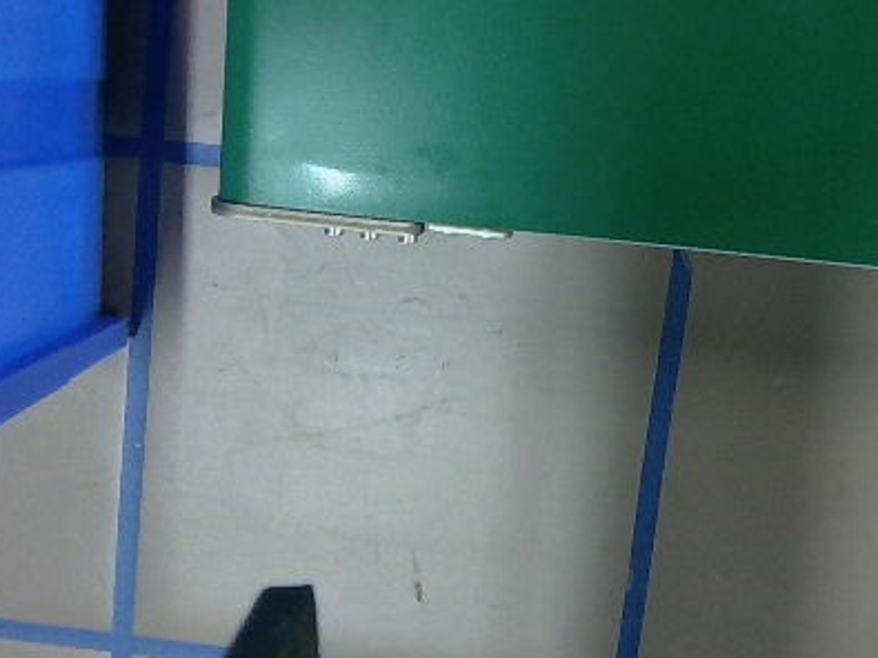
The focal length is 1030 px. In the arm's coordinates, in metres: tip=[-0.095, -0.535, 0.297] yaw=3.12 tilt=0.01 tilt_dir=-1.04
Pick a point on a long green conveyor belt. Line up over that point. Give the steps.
Long green conveyor belt: at (507, 21)
Where the gripper would land: (597, 291)
Gap right in the picture ≈ -0.032 m
Gap up in the picture ≈ 0.113 m
Picture right, in the arm's axes = (cos(yaw), sin(yaw)) = (cos(3.12), sin(3.12)) = (-1.000, 0.022)
Picture up, in the arm's axes = (-sin(yaw), cos(yaw)) = (-0.022, -1.000)
Move = gap right × picture right + gap up × picture up = -0.032 × (-1.000, 0.022) + 0.113 × (-0.022, -1.000) = (0.030, -0.114) m
Goal = tip + move = (-0.095, -0.535) + (0.030, -0.114) = (-0.065, -0.649) m
Length of the move = √(0.030² + (-0.114)²) = 0.118 m
Lined up already (within 0.02 m)? 0.118 ≥ 0.02, so no
